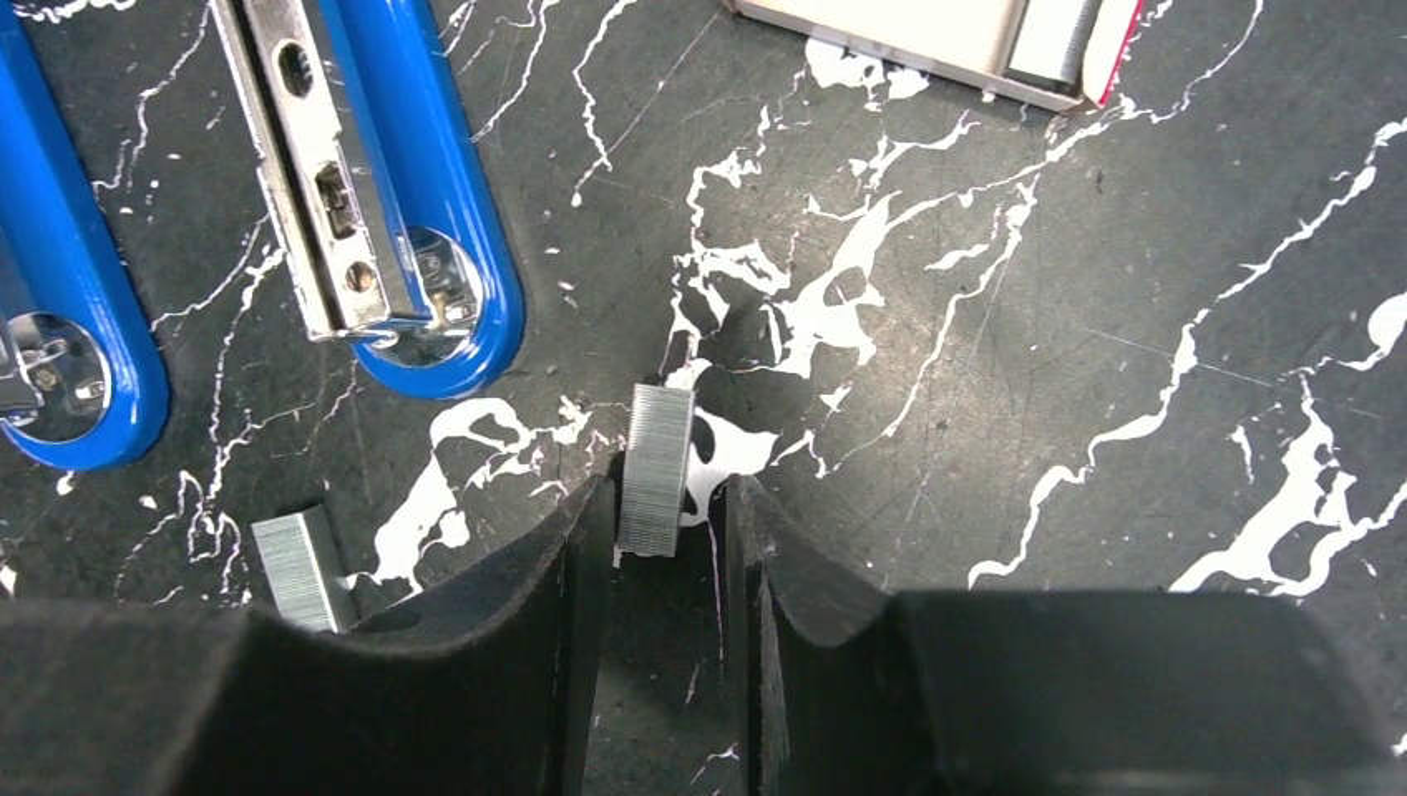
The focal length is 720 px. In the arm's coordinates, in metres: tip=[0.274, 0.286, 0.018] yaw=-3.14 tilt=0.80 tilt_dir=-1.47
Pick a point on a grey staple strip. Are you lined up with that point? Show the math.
Grey staple strip: at (661, 407)
Spot straight below the gripper: (666, 490)
Error right in the picture ≈ -0.001 m
Error up in the picture ≈ 0.018 m
Picture right, in the arm's axes = (cos(yaw), sin(yaw)) = (cos(-3.14), sin(-3.14)) = (-1.000, -0.002)
Picture up, in the arm's axes = (-sin(yaw), cos(yaw)) = (0.002, -1.000)
Move = error right × picture right + error up × picture up = -0.001 × (-1.000, -0.002) + 0.018 × (0.002, -1.000) = (0.001, -0.018) m
Target = tip + move = (0.274, 0.286) + (0.001, -0.018) = (0.275, 0.268) m
Length of the move = √(0.001² + (-0.018)²) = 0.018 m
Lined up (within 0.02 m)? 0.018 < 0.02, so yes
